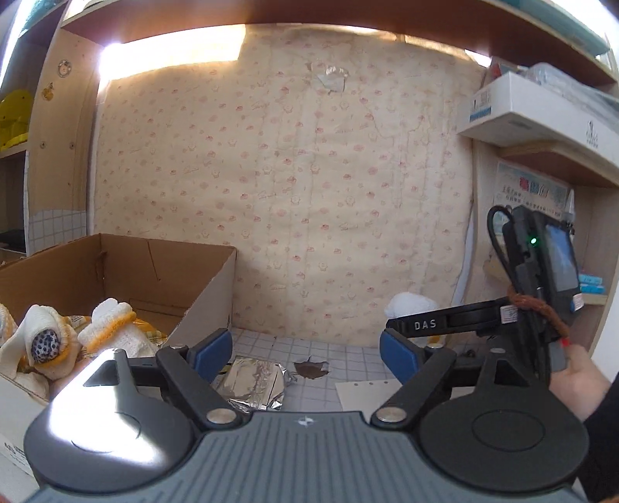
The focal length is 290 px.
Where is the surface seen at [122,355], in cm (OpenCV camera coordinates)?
(-6.5, 3.3, 8.4)

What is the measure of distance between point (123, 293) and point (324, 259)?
30.9cm

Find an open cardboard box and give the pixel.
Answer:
(209, 290)

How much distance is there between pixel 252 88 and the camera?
0.318m

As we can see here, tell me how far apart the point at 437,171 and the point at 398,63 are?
0.491 feet

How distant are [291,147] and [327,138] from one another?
0.044m

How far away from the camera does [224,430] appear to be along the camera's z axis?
0.182ft

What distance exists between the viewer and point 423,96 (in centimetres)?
29.8

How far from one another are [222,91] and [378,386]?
16.54 inches

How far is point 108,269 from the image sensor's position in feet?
1.213

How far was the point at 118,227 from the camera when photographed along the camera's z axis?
38.5 centimetres

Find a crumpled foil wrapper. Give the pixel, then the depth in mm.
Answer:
[253,383], 251 mm

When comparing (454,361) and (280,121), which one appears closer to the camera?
(454,361)

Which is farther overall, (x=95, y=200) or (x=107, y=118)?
(x=95, y=200)

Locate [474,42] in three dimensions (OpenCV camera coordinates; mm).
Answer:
(216, -281, 238)

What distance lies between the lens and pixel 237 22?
28.3cm

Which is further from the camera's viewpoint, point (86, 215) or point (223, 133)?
point (86, 215)

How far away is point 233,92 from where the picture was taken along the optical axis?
0.323 metres

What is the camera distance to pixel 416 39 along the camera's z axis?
10.79 inches
